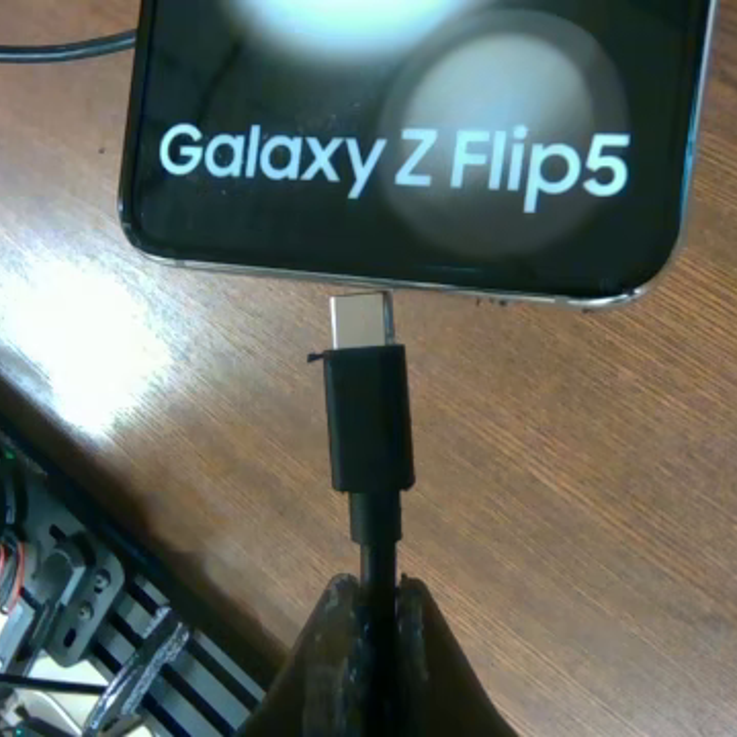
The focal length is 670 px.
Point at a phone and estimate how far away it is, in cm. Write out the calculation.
Pixel: (437, 144)
Opposite edges: (125, 153), (692, 153)
Apparent size = 692 - 125 = 567 px
Actual size ~ 7.1 cm
Depth = focal length * actual size / apparent size = 670 * 7.1 / 567 = 8.4 cm
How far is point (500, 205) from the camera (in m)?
0.08
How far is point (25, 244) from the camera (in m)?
0.40
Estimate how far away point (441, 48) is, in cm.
7.8
